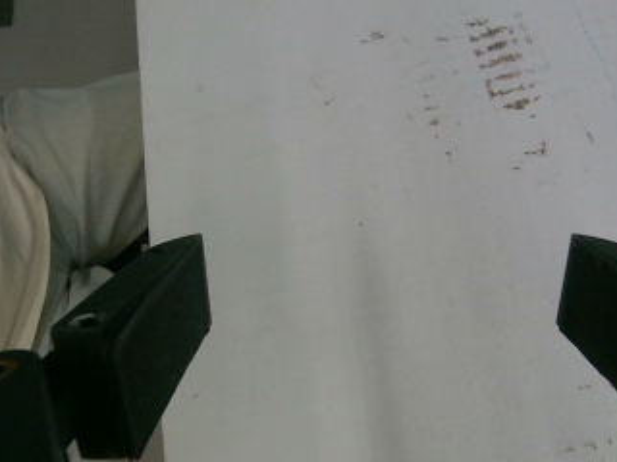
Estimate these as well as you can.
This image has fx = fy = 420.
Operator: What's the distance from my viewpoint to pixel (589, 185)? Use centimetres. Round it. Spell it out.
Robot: twenty-three centimetres
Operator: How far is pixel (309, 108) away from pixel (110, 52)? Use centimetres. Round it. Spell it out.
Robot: one hundred five centimetres
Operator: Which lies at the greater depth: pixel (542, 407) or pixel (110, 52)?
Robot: pixel (110, 52)
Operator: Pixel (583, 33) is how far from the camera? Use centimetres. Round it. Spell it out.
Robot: twenty-six centimetres
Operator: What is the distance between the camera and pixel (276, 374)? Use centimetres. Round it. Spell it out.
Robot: twenty-three centimetres
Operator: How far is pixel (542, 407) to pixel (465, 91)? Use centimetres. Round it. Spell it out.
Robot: nineteen centimetres
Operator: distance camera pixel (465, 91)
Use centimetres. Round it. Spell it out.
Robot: twenty-six centimetres
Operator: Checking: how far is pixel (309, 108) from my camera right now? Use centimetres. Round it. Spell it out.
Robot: twenty-seven centimetres
